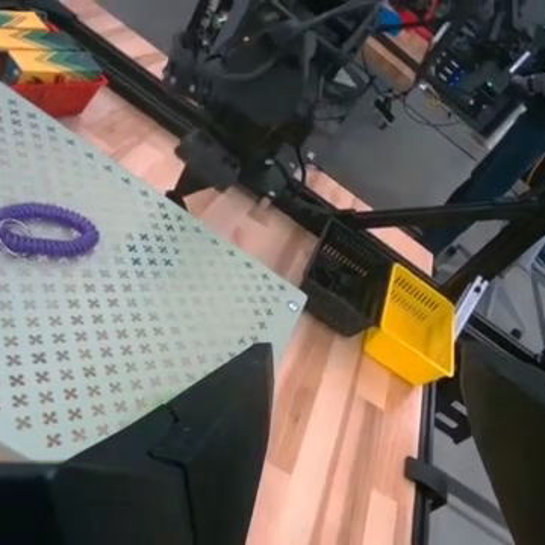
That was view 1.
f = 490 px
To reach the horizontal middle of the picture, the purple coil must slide right.
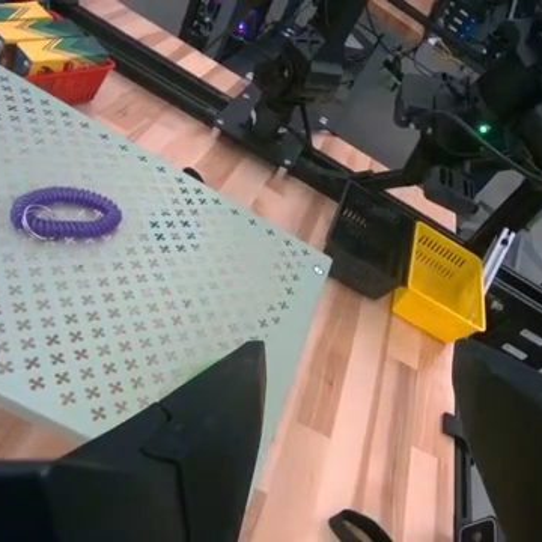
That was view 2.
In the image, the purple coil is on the left.
